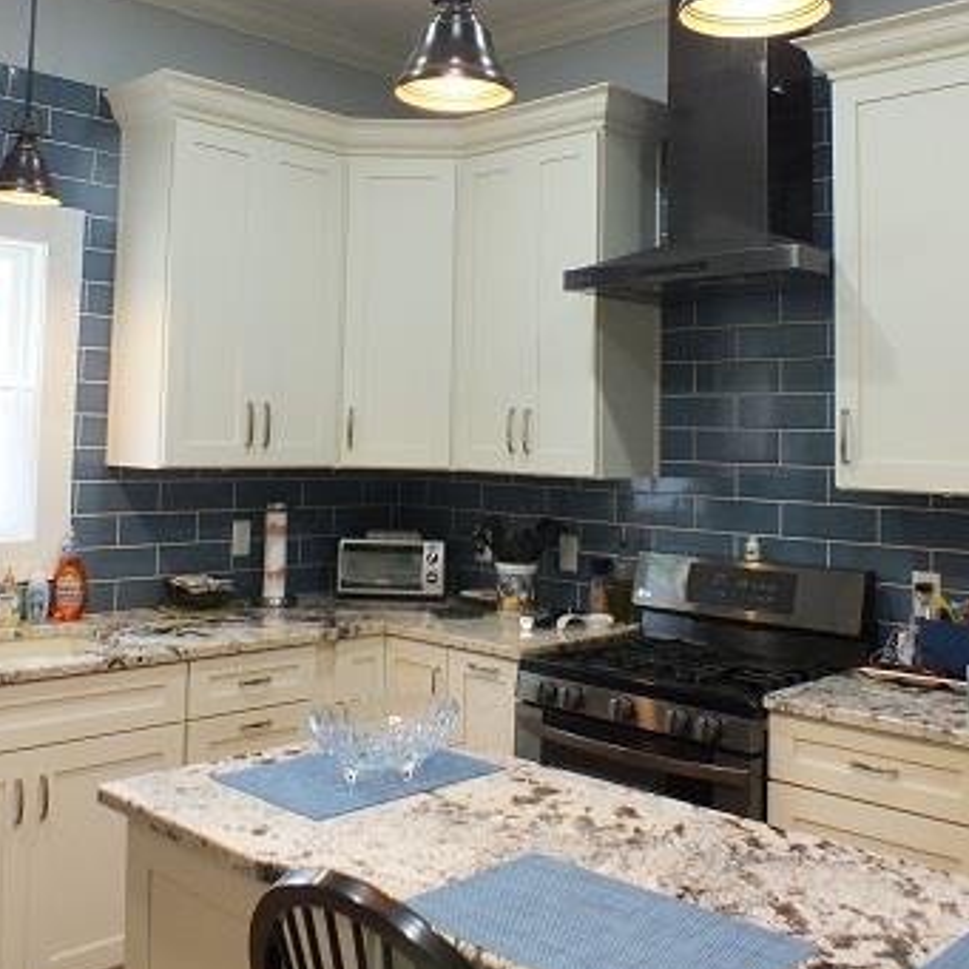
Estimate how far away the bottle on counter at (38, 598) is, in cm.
351.2
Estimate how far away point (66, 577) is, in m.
3.59
